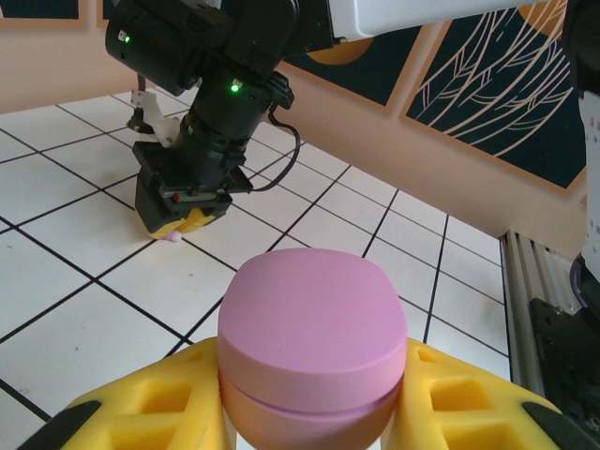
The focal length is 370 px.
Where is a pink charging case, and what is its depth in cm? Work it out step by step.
Pixel: (313, 337)
Edges: (217, 349), (406, 349)
Span in the image = 406 − 217 = 189 px
Actual span ≈ 3.5 cm
Distance from the camera = focal length × actual span / span in the image = 370 × 3.5 / 189 = 6.9 cm
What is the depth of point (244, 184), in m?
0.373
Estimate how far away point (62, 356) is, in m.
0.271
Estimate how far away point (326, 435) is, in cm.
6.5
